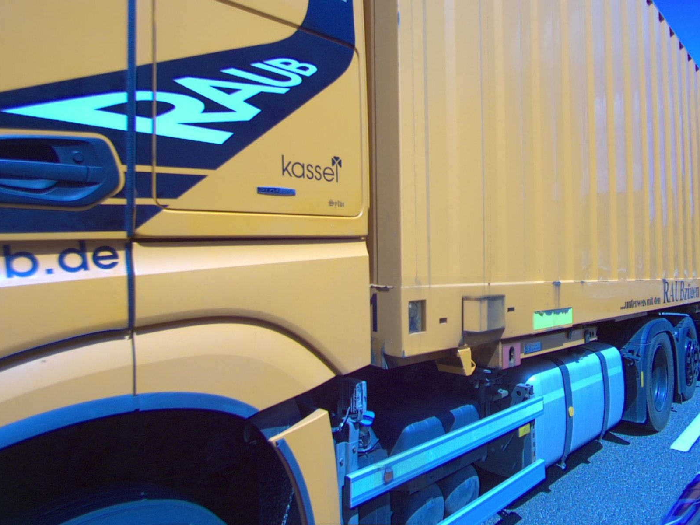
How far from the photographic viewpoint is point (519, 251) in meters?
2.15

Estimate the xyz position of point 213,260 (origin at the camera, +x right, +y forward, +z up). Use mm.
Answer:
(-474, 1532, 5)

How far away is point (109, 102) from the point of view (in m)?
1.22

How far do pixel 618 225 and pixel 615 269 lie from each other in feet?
1.09

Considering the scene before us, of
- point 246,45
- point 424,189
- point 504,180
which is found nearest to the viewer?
point 246,45

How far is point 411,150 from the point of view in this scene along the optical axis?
68.8 inches

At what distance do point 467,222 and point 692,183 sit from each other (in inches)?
164

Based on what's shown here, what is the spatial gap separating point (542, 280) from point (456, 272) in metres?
0.60

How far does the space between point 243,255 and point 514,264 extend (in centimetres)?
125

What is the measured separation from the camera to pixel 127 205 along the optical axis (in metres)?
1.31

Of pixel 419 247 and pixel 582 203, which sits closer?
pixel 419 247

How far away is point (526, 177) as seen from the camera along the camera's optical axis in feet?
7.66

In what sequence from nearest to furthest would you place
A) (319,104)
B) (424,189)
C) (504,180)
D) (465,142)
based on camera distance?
(319,104), (465,142), (504,180), (424,189)

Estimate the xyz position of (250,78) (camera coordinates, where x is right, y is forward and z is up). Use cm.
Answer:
(-27, 121, 49)

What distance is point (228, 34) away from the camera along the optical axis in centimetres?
103

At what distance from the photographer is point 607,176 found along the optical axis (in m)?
3.11

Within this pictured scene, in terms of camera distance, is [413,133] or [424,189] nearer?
[413,133]

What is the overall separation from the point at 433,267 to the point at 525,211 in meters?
0.64

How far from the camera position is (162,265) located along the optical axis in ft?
4.45

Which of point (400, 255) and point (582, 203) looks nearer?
point (400, 255)

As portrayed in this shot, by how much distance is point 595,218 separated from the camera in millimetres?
2930

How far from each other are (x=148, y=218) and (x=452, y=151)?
1106 mm

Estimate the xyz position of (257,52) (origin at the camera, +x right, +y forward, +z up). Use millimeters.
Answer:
(-224, 1052, 488)
